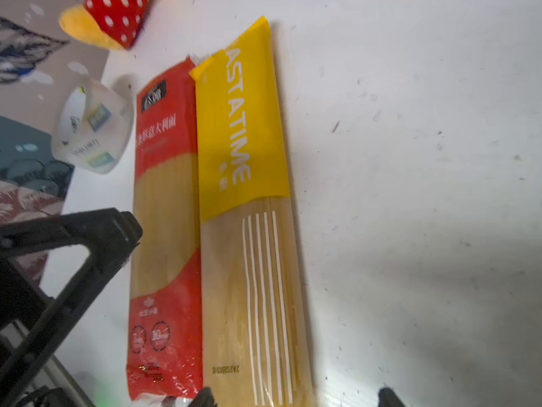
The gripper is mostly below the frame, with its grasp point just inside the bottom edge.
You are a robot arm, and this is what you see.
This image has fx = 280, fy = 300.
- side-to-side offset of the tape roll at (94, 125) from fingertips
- 23.1 cm to the left.
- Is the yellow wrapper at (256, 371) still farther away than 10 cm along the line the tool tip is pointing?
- No.
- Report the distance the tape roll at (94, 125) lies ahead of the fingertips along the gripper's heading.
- 29.0 cm.
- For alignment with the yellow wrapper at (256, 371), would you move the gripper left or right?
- Left.
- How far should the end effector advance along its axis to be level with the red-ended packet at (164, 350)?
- 9.7 cm.
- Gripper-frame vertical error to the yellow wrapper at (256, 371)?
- 5.3 cm down.
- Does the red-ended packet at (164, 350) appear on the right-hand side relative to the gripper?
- No.
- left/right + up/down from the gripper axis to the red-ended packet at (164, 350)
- 9.9 cm to the left / 8.0 cm down.
